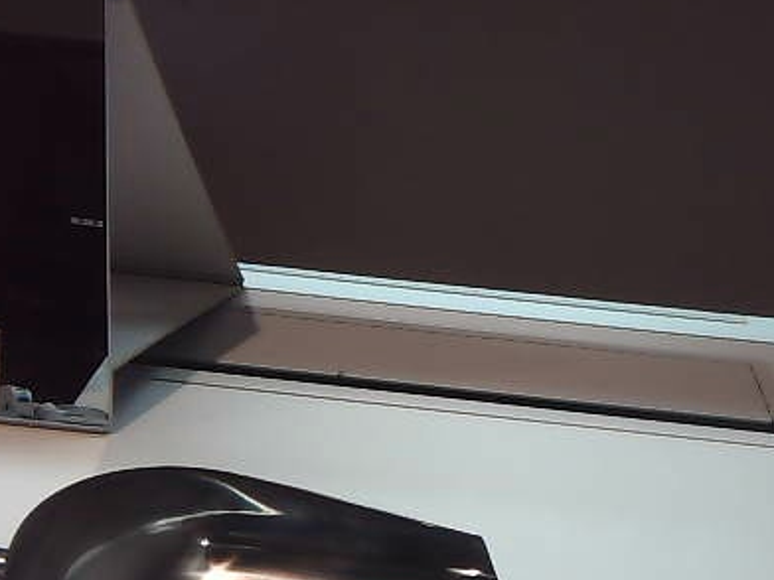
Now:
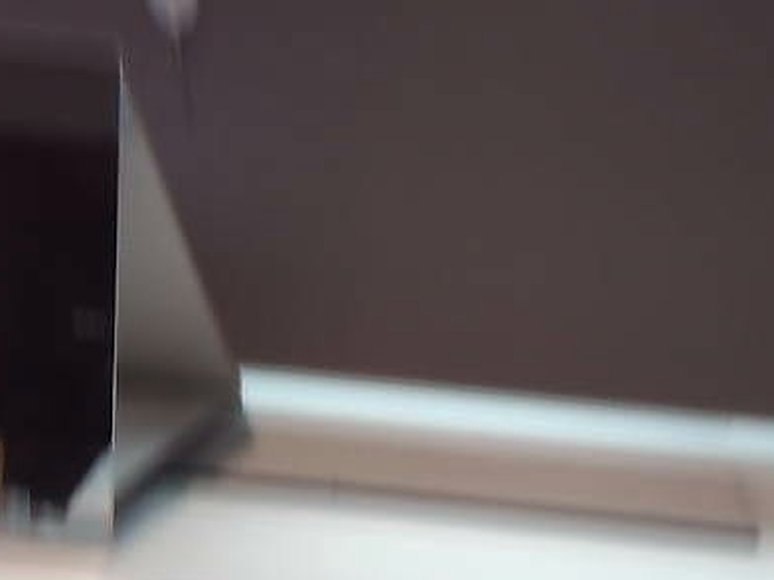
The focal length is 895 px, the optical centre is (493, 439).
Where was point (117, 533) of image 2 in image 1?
[117, 422]
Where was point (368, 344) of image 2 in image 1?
[370, 239]
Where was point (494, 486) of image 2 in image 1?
[501, 379]
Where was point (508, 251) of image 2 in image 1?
[512, 136]
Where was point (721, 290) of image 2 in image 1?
[734, 175]
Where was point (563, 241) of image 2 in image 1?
[570, 124]
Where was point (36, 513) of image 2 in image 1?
[35, 400]
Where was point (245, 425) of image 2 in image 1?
[246, 316]
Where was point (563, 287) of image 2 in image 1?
[570, 174]
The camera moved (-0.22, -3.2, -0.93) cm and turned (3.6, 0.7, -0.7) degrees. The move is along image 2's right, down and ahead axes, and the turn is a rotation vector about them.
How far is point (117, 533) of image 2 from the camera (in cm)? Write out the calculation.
In image 1: (117, 422)
Lens distortion: small
Corrected for the turn = (117, 422) rotated by (-3.6, -0.7, 0.7) degrees = (104, 474)
Shift in y = 474 − 533 = -59 px
Pixels from centre = 474 − 439 = 35 px
Depth = (focal length × move down − pixels from centre × move ahead) ÷ shift = (895 × (-3.2) − 35 × (-0.93)) ÷ (-59) = (-2864 − (-32.55)) ÷ (-59) = -2831.45 ÷ (-59) = 48.0 cm
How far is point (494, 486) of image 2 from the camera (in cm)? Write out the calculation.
In image 1: (501, 379)
Lens distortion: small
Corrected for the turn = (501, 379) rotated by (-3.6, -0.7, 0.7) degrees = (490, 435)
Shift in y = 435 − 486 = -51 px
Pixels from centre = 435 − 439 = -4 px
Depth = (focal length × move down − pixels from centre × move ahead) ÷ shift = (895 × (-3.2) − (-4) × (-0.93)) ÷ (-51) = (-2864 − 3.72) ÷ (-51) = -2867.72 ÷ (-51) = 56.2 cm
